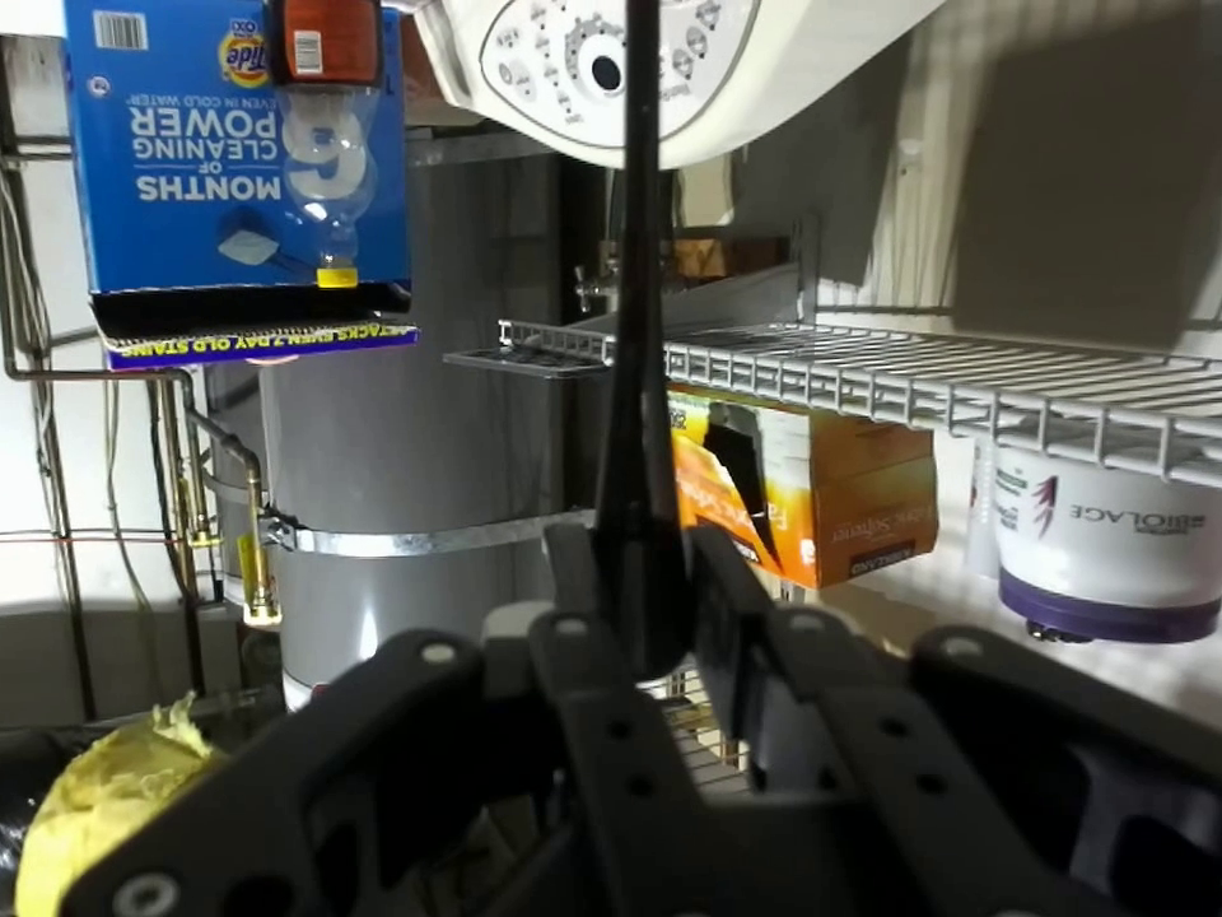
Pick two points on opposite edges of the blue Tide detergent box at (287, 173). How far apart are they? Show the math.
True size ≈ 29.2 cm
Edges: (78, 186), (403, 167)
Size in the image = √((403 - 78)² + (186 - 167)²) = 326 px
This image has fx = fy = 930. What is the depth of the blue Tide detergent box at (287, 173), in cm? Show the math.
Distance = focal length · true size / size in the image = 930 · 29.2 / 326 = 83.3 cm
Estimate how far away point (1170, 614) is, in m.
0.412
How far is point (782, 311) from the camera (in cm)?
100.8
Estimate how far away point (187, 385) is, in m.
2.195
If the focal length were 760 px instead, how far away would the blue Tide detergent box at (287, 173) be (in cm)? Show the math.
Distance = focal length · true size / size in the image = 760 · 29.2 / 326 = 68.1 cm
